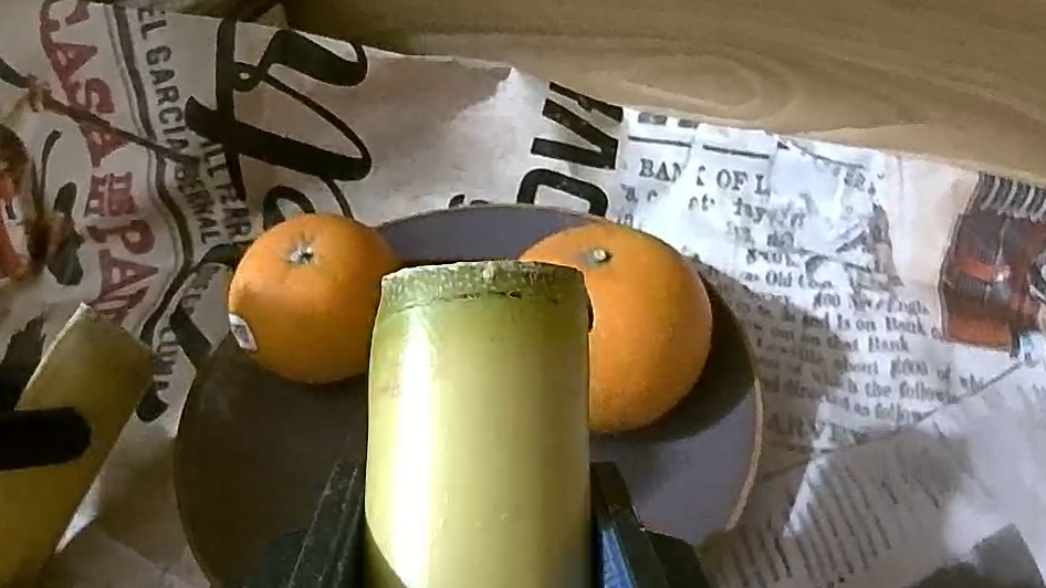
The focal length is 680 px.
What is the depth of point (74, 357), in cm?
19.4
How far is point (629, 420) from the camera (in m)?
0.196
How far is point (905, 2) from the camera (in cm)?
21.4
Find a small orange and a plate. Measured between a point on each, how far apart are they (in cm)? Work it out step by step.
Small orange: pixel (302, 298), depth ≈ 22.1 cm
Plate: pixel (259, 443), depth ≈ 23.1 cm
Difference in the image plane ≈ 5.5 cm
Depth difference = 23.1 − 22.1 = 1.0 cm
Straight-line distance = √(difference in the image plane² + depth difference²) = √(5.5² + 1.0²) = 5.6 cm
